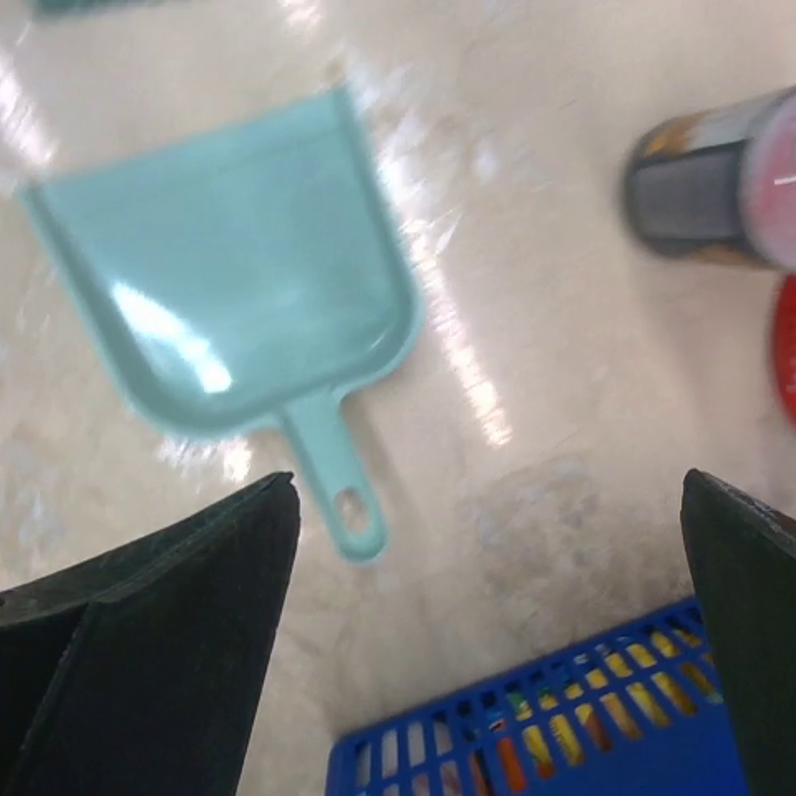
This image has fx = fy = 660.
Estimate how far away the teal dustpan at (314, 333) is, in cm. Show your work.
Real size ≈ 14.5 cm
Endpoints: (128, 397), (418, 298)
Apparent size = √((418 - 128)² + (397 - 298)²) = 306 px
Distance from the camera = focal length × real size / apparent size = 660 × 14.5 / 306 = 31.3 cm
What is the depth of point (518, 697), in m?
0.374
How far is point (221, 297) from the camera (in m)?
0.304
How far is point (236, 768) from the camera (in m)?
0.113
